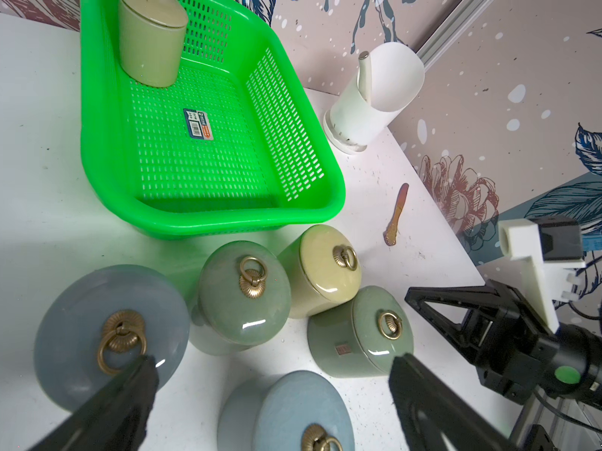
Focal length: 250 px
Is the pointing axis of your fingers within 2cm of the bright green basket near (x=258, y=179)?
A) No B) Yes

A

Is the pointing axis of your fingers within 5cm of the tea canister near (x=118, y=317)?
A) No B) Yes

A

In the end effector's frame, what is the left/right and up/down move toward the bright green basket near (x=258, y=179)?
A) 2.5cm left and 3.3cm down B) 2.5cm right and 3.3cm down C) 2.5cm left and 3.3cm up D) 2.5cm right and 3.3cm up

A

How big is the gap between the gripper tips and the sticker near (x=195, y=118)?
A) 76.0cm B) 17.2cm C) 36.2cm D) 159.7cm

C

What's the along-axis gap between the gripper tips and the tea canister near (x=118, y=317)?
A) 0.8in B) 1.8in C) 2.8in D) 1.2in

B

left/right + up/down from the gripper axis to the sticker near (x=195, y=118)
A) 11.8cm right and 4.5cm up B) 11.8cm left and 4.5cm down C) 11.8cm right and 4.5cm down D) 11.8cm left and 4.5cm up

D

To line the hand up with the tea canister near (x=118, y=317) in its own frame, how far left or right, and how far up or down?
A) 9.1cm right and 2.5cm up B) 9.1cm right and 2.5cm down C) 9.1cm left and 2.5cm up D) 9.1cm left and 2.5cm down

D

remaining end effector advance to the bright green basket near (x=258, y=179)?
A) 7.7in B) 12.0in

B

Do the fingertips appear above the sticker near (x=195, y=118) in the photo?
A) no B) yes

A

